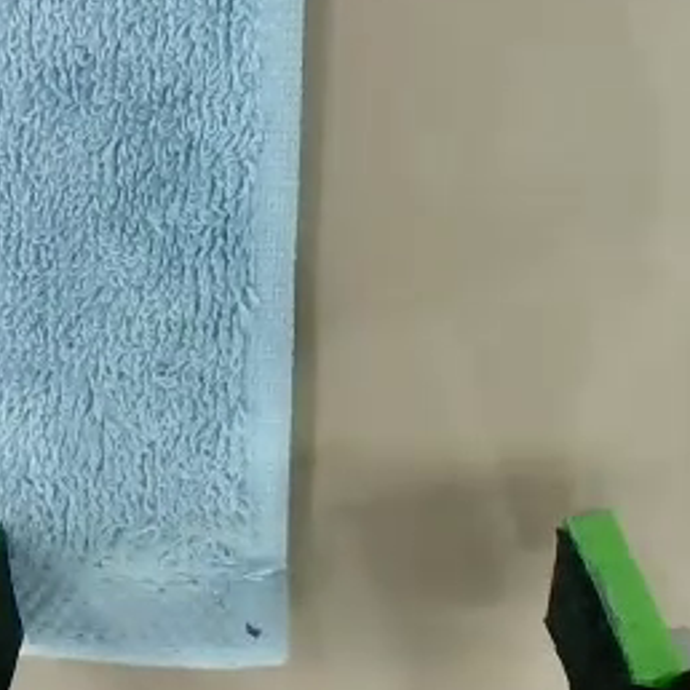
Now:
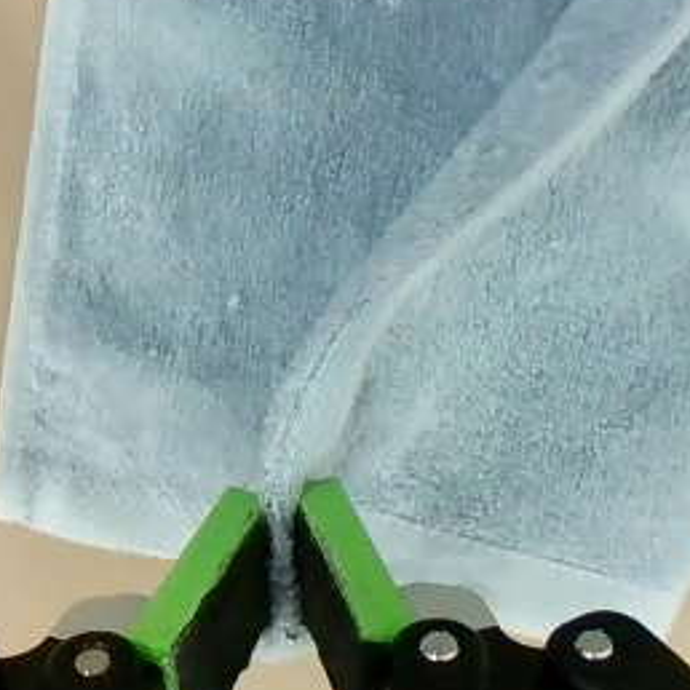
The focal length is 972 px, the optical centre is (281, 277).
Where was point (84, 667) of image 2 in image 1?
on the gripper
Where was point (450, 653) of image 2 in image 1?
on the gripper
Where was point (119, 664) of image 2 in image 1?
on the gripper
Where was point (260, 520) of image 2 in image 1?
on the gripper
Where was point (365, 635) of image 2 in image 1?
on the gripper
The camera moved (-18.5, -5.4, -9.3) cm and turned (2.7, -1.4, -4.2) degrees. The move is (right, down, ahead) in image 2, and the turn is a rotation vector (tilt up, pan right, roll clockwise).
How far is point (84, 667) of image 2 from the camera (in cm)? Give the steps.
Match in image 1: it moves with the camera, so can't triangulate
Depth ≈ 10.2 cm
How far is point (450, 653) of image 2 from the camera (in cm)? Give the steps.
Match in image 1: it moves with the camera, so can't triangulate
Depth ≈ 10.3 cm
